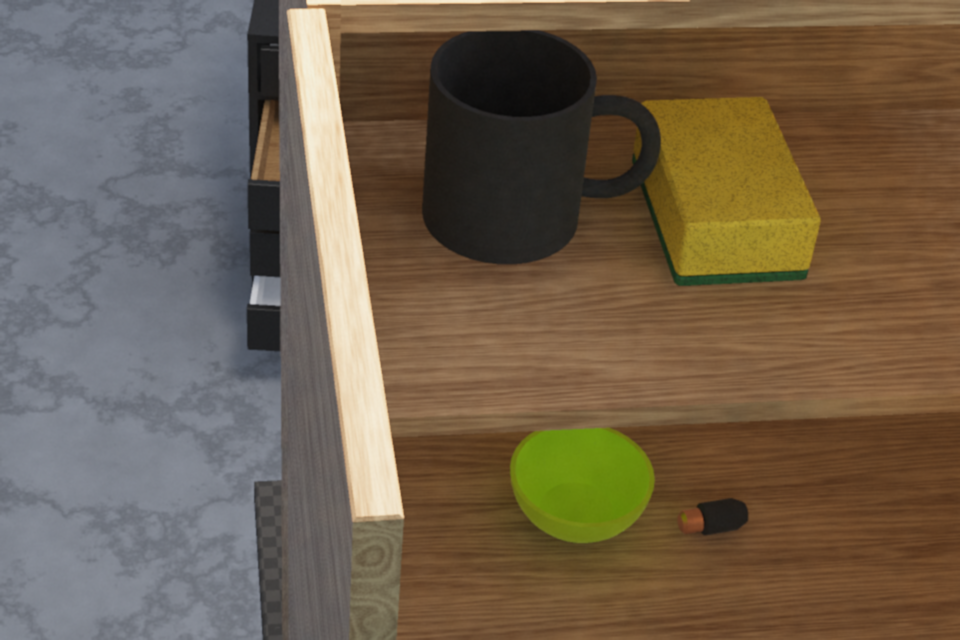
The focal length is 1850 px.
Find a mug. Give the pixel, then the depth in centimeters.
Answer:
[517, 162], 89.3 centimeters

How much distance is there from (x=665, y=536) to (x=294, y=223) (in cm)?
46.2

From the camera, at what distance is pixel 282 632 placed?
1.300m

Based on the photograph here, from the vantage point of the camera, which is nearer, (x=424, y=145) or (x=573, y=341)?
(x=573, y=341)

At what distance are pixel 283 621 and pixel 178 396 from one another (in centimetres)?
154.3

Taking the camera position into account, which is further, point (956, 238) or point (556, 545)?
point (556, 545)

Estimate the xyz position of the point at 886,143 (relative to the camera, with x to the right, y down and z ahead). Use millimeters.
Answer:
(228, -99, 1037)

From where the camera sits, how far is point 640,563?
1086mm

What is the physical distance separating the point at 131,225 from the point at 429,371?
2.270 m

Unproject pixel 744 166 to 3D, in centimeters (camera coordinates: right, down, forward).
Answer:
(13.5, -7.8, 94.4)

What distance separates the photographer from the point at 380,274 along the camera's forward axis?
0.923 m

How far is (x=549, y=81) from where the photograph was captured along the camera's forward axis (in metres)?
0.948

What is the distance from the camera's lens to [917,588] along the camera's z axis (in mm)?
1086

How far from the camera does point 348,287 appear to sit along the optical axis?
576mm

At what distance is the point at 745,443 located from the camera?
3.826ft

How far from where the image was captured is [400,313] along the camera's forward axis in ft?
2.961

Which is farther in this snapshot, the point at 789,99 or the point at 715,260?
the point at 789,99

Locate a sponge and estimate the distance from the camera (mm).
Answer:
[727,194], 925 mm

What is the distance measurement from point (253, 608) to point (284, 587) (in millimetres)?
1295
